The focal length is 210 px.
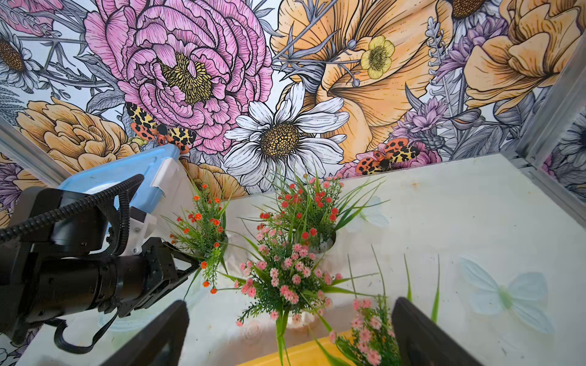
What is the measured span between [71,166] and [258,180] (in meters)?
0.52

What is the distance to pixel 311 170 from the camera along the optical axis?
0.55 meters

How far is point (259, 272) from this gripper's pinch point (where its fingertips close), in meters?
0.17

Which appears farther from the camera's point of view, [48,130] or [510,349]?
[48,130]

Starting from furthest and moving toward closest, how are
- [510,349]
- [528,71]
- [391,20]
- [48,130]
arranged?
[48,130]
[528,71]
[391,20]
[510,349]

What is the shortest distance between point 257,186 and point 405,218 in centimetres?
37.8

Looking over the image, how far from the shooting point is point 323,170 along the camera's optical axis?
0.55 metres

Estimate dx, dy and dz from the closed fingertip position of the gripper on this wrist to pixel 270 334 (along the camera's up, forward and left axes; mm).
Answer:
(-176, 255, 30)

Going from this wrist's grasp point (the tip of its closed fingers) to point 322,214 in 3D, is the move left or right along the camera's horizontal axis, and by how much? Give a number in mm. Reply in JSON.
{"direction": "right", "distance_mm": 51}

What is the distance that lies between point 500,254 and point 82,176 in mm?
912

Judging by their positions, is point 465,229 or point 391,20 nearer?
point 391,20

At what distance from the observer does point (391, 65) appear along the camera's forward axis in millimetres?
383

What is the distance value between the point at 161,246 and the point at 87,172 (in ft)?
1.38

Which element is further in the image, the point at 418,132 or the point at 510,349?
the point at 418,132

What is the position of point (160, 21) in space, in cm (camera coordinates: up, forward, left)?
(27.1, 35.1, 21.7)

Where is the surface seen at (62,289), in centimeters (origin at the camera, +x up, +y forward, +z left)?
(-9.3, 20.8, 22.9)

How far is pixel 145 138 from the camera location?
506 mm

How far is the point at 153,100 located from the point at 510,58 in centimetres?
69.6

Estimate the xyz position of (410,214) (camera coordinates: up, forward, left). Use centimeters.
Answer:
(-4.5, 43.2, -25.9)

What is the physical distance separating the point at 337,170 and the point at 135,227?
44.7cm

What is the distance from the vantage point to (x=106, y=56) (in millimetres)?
389

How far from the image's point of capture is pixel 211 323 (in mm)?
386

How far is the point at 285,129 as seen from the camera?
1.561ft

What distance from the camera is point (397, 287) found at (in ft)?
1.14

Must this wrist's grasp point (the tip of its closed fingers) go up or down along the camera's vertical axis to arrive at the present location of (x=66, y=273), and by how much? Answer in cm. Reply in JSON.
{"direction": "down", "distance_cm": 2.9}

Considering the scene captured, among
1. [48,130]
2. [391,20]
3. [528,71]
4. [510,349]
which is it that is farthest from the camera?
[48,130]

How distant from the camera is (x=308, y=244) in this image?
27.8 centimetres
